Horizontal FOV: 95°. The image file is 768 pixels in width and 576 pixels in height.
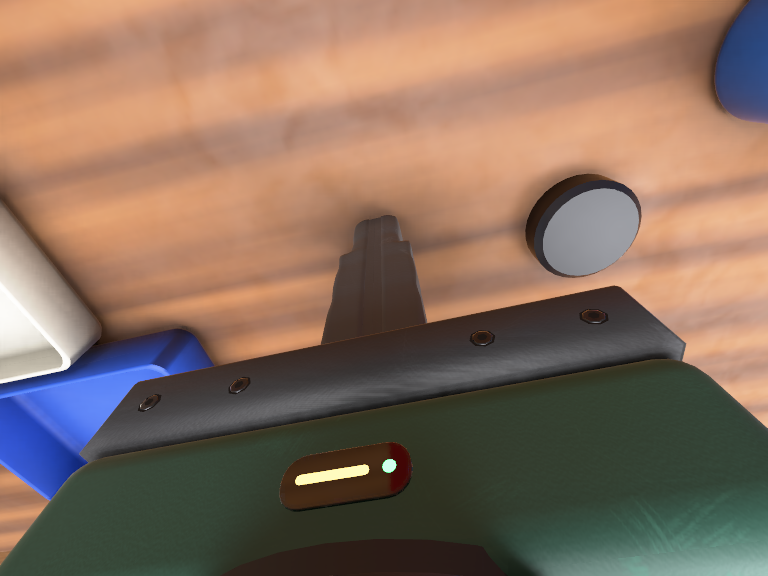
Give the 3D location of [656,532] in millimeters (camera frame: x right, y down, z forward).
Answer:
(29, 26, 37)

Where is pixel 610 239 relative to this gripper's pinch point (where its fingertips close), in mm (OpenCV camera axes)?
(110, 2, -14)

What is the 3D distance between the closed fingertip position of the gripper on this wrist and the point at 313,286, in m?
0.05

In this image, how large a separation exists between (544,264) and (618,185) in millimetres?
46

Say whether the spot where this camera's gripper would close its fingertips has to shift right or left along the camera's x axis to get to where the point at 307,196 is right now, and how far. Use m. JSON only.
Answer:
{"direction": "left", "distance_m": 0.036}

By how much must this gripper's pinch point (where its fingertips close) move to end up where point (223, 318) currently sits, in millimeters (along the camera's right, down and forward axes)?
(-93, 43, 25)

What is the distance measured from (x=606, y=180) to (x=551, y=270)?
4.7 centimetres

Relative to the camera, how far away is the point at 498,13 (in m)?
0.14

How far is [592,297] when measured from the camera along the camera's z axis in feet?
0.23

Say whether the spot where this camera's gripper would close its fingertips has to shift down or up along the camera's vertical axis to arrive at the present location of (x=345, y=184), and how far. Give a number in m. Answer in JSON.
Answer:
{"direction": "up", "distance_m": 0.024}

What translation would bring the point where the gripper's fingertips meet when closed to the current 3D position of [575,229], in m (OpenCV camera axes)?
(0.092, -0.002, -0.017)

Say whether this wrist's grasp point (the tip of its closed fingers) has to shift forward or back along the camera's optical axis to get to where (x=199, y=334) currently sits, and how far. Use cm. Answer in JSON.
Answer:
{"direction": "forward", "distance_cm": 3.0}

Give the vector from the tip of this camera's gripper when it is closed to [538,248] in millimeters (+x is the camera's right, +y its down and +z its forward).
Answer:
(77, 6, -10)

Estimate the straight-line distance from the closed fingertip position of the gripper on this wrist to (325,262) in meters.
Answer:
0.03

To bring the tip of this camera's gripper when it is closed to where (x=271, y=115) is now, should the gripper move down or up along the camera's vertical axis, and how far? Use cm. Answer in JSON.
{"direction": "up", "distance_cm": 5.0}

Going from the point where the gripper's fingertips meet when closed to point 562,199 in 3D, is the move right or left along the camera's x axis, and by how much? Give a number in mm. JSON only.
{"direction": "right", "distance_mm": 83}

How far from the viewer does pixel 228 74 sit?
147 millimetres

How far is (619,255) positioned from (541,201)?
0.05m

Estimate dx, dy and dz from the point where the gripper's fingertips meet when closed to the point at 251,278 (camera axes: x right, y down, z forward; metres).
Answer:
(-0.071, 0.020, 0.011)

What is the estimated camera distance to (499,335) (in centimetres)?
6.8
